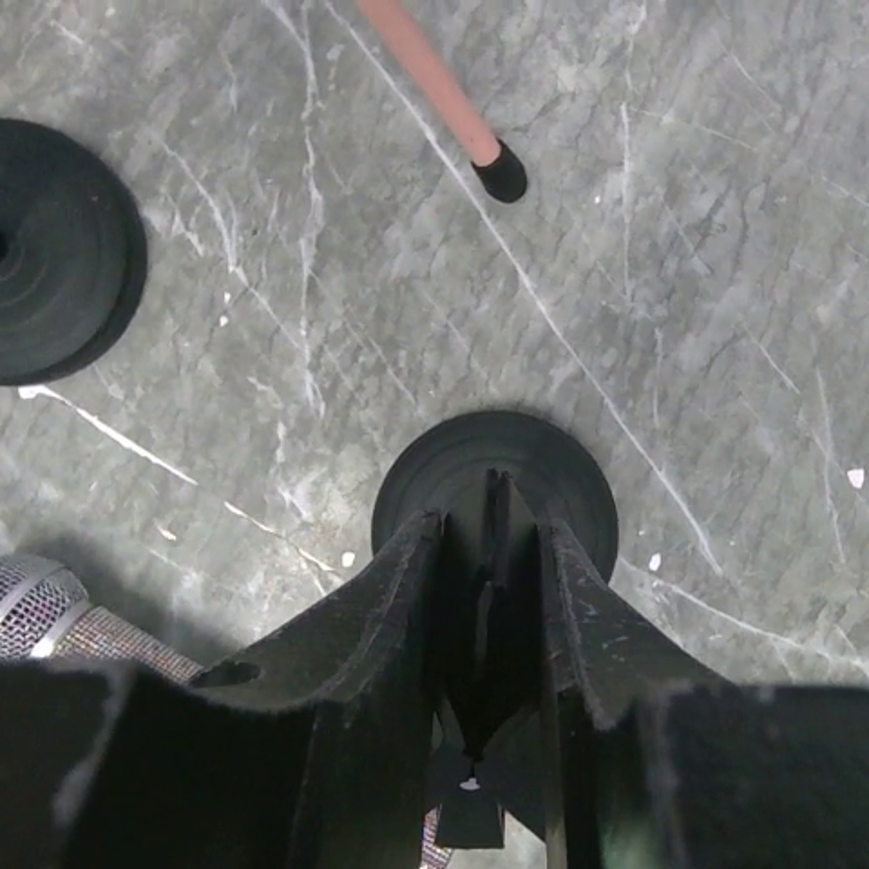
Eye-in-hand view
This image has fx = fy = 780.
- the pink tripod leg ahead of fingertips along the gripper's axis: 22.3 centimeters
